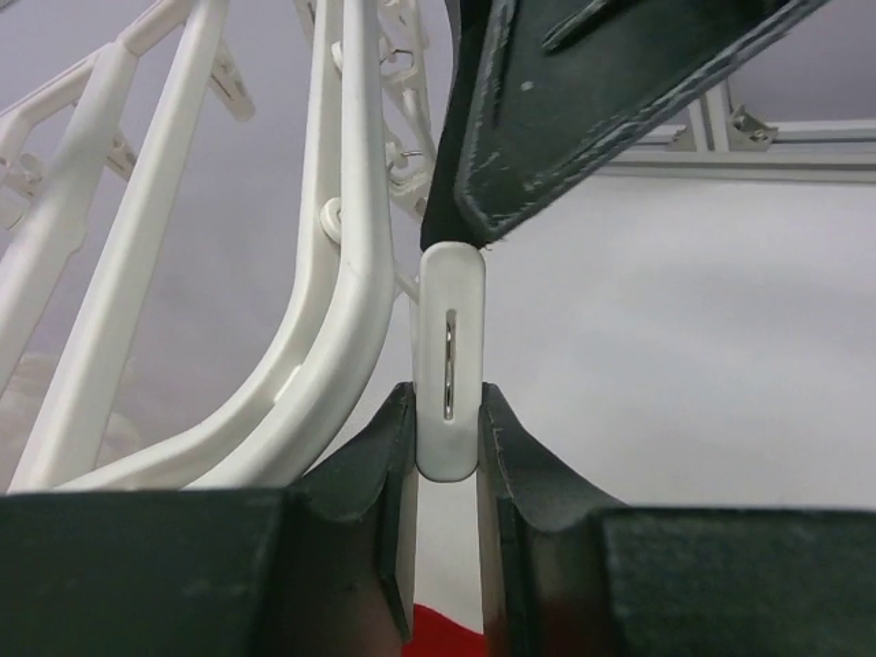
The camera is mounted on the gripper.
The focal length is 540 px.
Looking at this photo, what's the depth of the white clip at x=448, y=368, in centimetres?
Around 12.4cm.

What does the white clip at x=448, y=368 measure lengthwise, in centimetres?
5.5cm end to end.

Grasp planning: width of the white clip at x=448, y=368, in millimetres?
It measures about 15mm.

